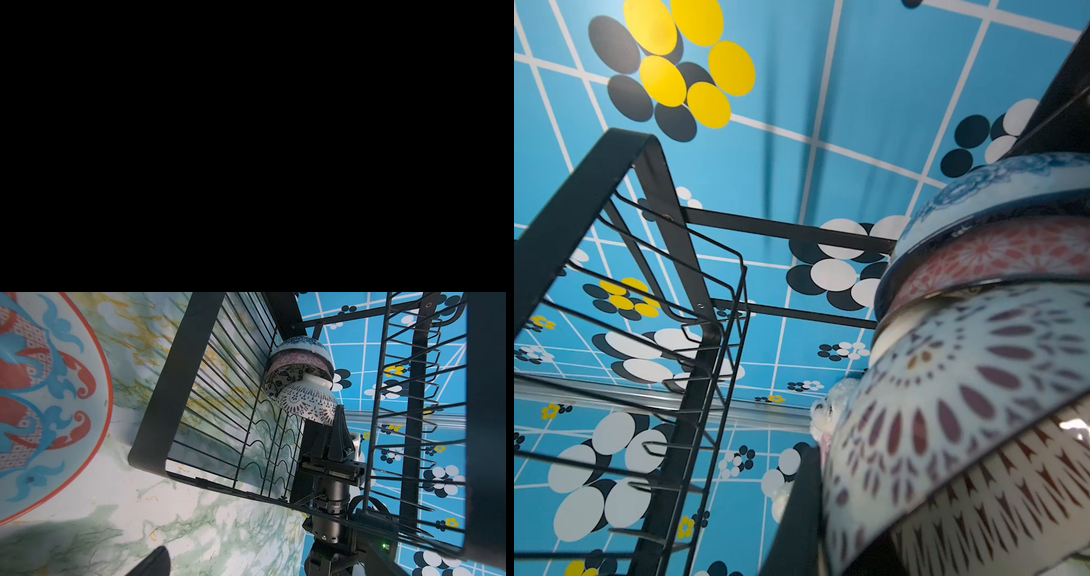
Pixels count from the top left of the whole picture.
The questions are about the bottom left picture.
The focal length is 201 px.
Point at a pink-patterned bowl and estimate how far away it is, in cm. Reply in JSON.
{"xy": [299, 361], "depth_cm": 30.9}
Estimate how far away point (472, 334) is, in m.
0.087
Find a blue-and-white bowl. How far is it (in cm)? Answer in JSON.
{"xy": [302, 344], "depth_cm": 31.9}
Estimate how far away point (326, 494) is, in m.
0.305
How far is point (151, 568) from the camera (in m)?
0.082
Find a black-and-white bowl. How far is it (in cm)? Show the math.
Position in the image: (309, 404)
Endpoints: (282, 387), (336, 406)
Size in the image = √((336 − 282)² + (406 − 387)²) = 57 px
Physical size ≈ 8.8 cm
Depth = focal length × physical size ÷ size in the image = 201 × 8.8 ÷ 57 = 31.0 cm
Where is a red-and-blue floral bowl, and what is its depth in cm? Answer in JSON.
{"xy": [29, 383], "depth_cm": 12.2}
